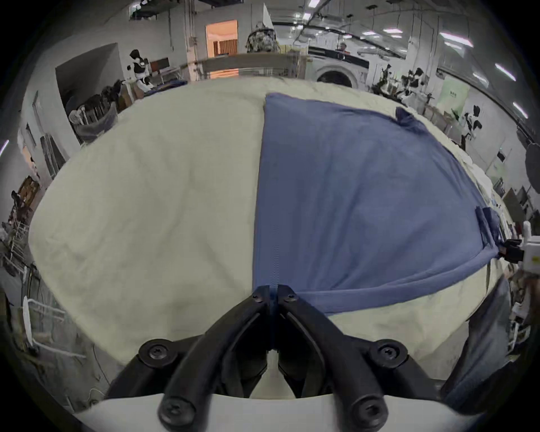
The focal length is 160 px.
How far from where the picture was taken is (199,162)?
18.9 cm

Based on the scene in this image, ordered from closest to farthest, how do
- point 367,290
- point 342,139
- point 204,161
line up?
point 367,290 < point 204,161 < point 342,139

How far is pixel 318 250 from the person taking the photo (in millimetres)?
164

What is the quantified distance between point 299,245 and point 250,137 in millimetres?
172

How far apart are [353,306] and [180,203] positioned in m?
0.228

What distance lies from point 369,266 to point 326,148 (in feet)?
0.589

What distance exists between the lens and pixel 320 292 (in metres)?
0.151

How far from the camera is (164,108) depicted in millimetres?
329

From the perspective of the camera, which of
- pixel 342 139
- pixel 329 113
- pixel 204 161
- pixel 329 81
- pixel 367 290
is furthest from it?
pixel 329 81

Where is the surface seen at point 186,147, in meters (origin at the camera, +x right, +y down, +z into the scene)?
(-0.123, -0.102, 0.202)

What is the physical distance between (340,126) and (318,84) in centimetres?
53.5

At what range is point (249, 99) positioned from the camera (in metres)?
0.333

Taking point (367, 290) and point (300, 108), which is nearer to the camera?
point (367, 290)

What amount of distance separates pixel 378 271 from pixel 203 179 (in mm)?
242

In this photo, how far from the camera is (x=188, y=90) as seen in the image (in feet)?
1.555

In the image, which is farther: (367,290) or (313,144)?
(313,144)

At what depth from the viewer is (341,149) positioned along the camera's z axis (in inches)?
9.06

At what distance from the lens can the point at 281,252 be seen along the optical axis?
15.8 cm

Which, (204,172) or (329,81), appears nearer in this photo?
(204,172)

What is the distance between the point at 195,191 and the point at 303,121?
0.740ft

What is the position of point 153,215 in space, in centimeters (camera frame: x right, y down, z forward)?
(-13.1, -0.2, 14.8)

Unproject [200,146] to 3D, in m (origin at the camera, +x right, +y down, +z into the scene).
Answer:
(-0.101, -0.102, 0.204)

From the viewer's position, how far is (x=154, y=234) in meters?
0.141
